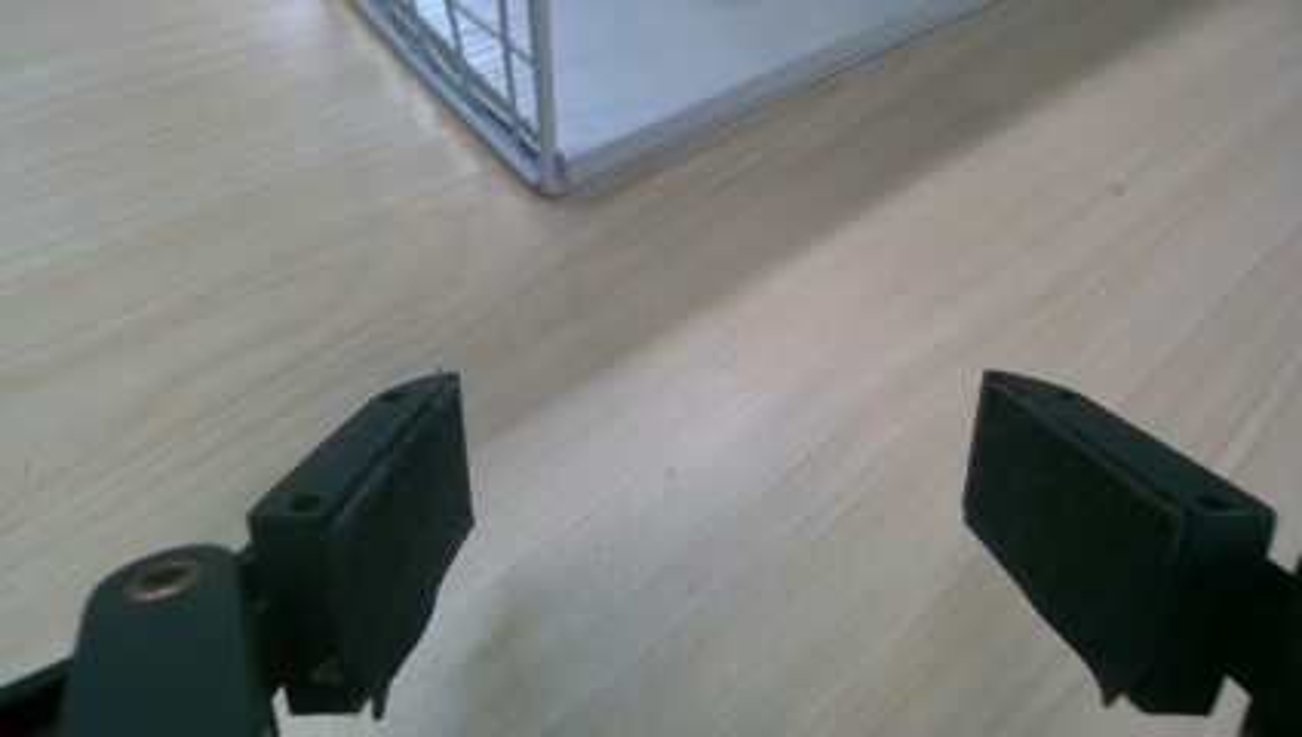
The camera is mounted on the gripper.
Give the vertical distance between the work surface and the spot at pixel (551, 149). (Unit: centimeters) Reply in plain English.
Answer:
Its height is 1.8 cm.
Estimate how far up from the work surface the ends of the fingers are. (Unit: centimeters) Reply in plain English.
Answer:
The drop is 3.4 cm.
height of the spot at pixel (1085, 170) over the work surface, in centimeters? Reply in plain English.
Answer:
Its height is 0.0 cm.
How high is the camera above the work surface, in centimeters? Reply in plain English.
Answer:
It's 13.1 cm up.
